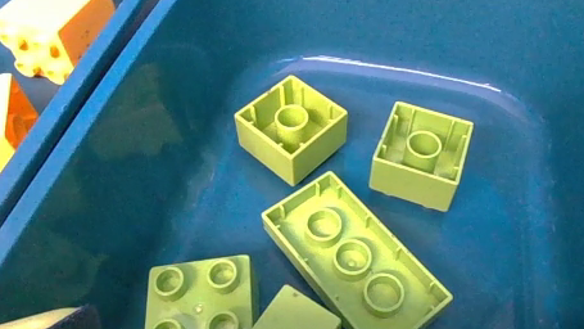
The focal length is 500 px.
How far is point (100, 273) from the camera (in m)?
0.146
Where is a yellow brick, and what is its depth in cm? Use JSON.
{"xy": [51, 21], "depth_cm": 21.1}
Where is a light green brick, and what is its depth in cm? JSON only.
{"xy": [292, 129], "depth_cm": 19.0}
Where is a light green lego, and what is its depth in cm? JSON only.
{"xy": [369, 278], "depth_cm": 16.8}
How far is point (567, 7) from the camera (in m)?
0.194
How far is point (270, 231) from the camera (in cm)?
17.9
